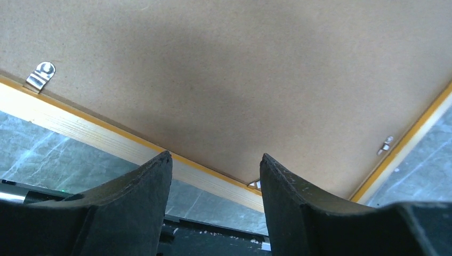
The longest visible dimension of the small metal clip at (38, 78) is 1.9 cm.
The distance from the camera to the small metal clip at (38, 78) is 12.6 cm.
